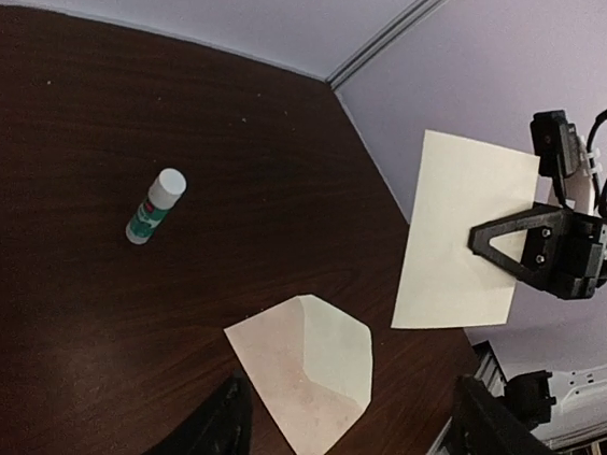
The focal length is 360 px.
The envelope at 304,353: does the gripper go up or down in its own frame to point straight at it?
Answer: down
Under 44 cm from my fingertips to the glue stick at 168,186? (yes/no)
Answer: yes
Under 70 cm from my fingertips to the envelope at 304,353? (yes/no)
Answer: yes
